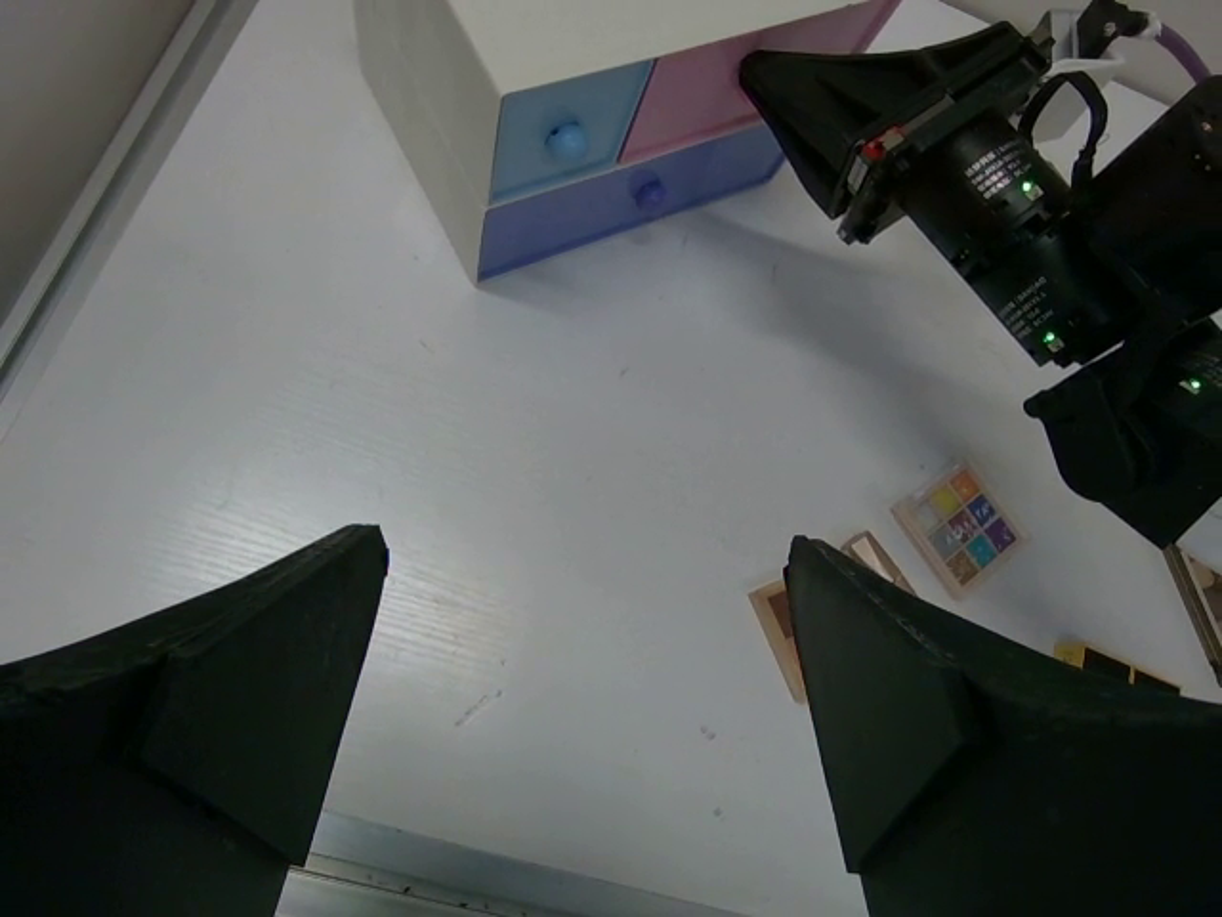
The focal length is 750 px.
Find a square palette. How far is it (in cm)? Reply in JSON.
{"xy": [959, 528], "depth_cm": 47.7}
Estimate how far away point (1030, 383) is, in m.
0.52
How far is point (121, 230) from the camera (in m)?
0.41
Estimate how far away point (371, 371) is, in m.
0.42
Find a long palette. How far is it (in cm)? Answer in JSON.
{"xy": [772, 627], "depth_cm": 42.5}
